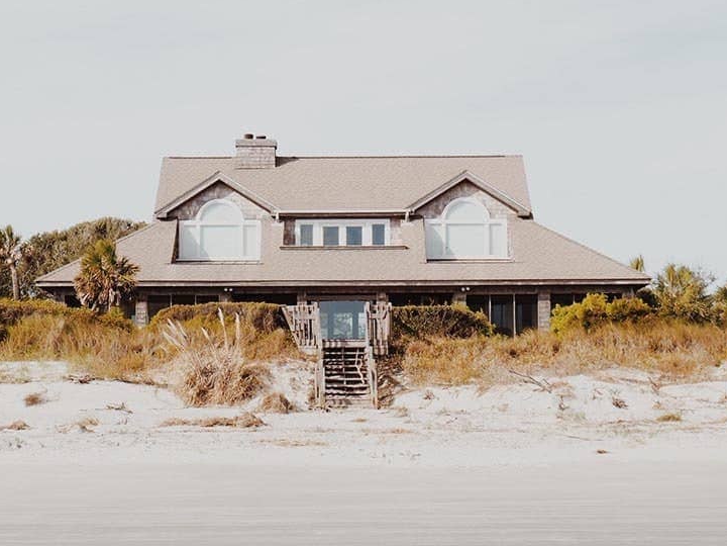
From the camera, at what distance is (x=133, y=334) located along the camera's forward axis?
25.8 meters

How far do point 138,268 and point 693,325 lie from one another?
50.7ft

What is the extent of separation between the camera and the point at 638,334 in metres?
26.0

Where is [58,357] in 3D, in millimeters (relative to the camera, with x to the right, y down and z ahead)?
(-6773, 1872, 24309)

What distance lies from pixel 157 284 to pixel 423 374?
45.8 ft

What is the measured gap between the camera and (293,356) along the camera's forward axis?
23.9m

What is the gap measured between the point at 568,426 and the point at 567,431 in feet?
3.08

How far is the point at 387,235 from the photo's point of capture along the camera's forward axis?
3871cm

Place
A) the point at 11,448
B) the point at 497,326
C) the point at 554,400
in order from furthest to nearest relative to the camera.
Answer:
the point at 497,326, the point at 554,400, the point at 11,448

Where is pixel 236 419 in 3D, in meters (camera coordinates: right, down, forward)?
(-2.20, 2.53, 19.17)

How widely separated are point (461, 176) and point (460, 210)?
1.19 metres

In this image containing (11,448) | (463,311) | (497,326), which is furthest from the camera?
(497,326)

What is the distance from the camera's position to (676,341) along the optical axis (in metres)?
25.5

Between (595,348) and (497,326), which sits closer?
(595,348)

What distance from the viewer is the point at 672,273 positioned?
120ft

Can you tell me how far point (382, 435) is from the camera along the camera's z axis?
17.6 m

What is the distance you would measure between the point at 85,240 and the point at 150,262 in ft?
63.5

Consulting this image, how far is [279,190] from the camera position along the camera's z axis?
3977 centimetres

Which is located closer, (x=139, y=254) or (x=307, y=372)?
(x=307, y=372)

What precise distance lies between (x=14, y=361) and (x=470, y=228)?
62.3ft

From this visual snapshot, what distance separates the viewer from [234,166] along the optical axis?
41535 mm

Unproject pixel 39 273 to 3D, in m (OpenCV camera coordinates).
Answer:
(-15.71, 0.02, 53.18)
